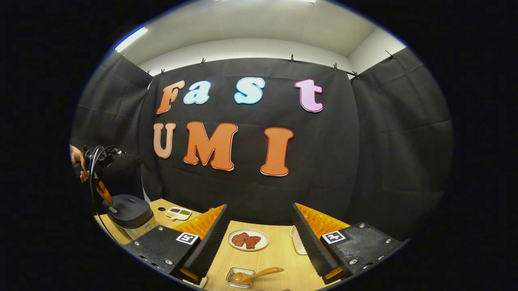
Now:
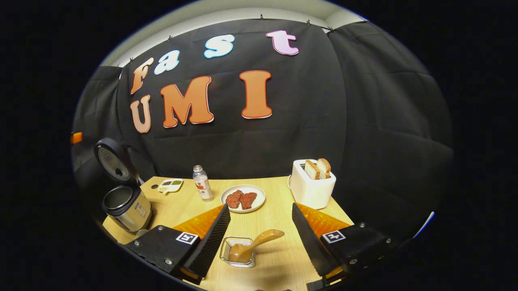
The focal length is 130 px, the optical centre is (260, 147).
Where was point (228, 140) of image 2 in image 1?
[243, 189]
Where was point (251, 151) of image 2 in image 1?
[262, 203]
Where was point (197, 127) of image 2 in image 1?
[216, 172]
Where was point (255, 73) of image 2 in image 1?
[279, 131]
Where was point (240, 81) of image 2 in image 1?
[264, 136]
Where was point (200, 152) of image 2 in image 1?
[213, 193]
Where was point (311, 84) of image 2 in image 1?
[329, 145]
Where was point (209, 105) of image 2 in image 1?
[231, 155]
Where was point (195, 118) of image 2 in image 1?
[216, 163]
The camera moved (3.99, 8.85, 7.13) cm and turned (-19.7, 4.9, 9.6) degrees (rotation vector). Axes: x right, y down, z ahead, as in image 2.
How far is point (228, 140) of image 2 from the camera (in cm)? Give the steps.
In image 1: (243, 189)
Lens distortion: too large to triangulate
Estimated depth: about 72.9 cm
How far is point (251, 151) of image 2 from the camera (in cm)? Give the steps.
In image 1: (262, 203)
Lens distortion: too large to triangulate
Estimated depth: about 75.2 cm
